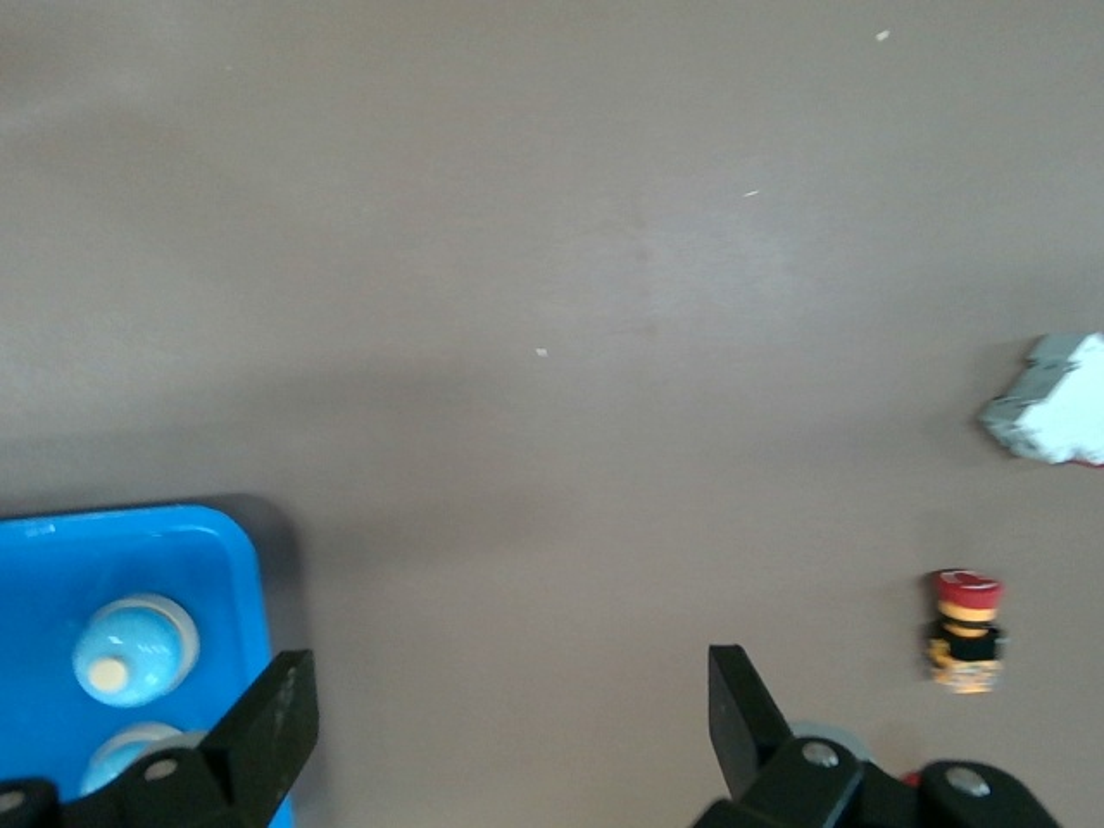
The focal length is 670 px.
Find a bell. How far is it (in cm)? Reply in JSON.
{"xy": [135, 649], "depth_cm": 38.4}
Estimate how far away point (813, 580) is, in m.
0.457
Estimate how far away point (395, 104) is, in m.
0.400
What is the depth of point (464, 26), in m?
0.398
